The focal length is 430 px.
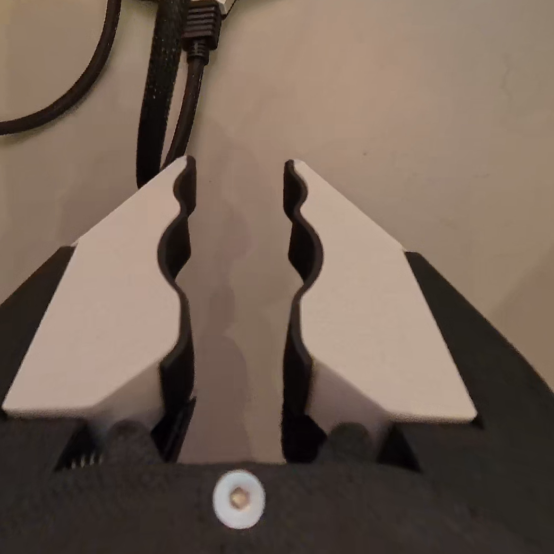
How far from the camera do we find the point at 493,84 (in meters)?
0.203

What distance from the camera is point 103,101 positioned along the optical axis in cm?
21.8

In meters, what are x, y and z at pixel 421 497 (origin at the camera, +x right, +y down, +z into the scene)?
(0.016, 0.025, 0.057)

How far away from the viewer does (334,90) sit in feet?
0.686

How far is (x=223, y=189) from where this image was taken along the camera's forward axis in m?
0.206

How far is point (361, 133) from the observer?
20.5 cm

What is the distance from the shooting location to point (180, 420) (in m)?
0.191

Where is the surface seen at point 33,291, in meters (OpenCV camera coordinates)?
(-0.047, 0.002, 0.080)

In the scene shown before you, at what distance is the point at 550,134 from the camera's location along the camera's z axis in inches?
7.79

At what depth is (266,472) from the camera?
0.187ft

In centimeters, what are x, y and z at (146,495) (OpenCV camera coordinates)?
(-1.6, 2.4, 5.4)

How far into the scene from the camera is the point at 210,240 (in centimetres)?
20.2
